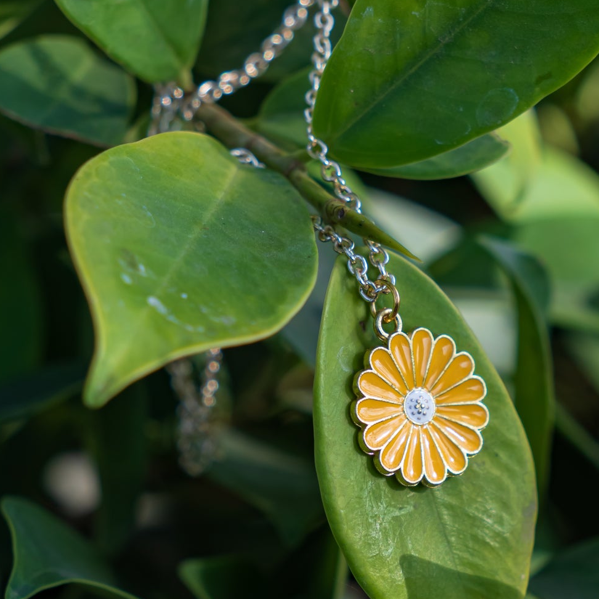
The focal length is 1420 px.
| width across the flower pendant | 0.016 m |
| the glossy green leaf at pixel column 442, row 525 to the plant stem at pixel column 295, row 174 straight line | 0.050 m |
